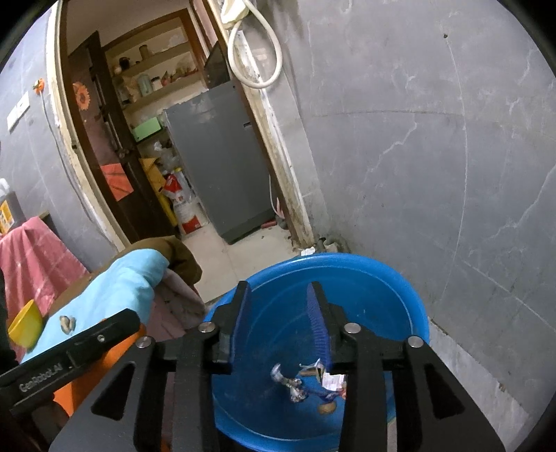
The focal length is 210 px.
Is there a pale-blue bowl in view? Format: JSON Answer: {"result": false}
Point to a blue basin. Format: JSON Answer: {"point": [414, 306]}
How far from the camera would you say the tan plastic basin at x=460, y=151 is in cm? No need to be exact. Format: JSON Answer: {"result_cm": null}
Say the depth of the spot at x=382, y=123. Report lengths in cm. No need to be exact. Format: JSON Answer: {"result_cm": 40}
